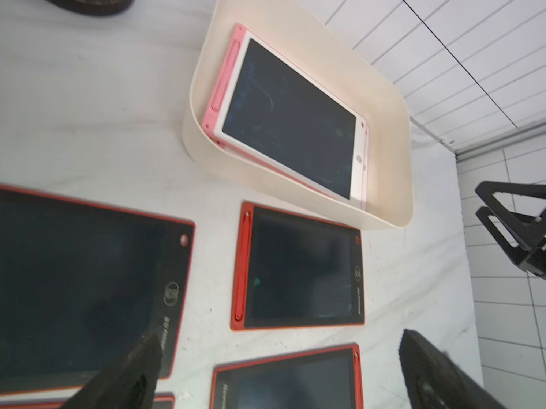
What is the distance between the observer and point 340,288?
0.375 m

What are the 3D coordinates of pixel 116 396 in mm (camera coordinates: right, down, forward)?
(-49, 57, 78)

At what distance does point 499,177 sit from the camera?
2.201ft

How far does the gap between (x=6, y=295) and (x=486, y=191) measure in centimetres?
45.4

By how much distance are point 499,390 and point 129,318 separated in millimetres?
799

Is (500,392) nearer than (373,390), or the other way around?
(373,390)

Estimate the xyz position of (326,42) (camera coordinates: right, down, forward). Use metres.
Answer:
(0.084, -0.238, 0.382)

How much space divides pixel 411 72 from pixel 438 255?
387 mm

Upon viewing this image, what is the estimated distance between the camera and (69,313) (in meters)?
0.207

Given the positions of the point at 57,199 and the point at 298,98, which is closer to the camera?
the point at 57,199

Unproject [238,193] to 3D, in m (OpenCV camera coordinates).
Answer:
(-0.044, -0.013, 0.318)

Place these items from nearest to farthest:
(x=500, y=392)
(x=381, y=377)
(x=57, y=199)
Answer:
(x=57, y=199)
(x=381, y=377)
(x=500, y=392)

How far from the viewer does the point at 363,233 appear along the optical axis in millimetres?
436

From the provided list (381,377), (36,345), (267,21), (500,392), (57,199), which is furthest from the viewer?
(500,392)

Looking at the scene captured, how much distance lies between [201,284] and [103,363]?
0.330 feet

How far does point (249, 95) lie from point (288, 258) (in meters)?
0.217

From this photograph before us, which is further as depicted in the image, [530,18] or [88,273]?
[530,18]

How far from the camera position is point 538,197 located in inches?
9.53

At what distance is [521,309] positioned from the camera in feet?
1.874

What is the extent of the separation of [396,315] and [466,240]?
0.431m

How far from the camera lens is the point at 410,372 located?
0.079m

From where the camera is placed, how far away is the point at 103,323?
217mm

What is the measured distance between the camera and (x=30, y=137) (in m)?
0.219
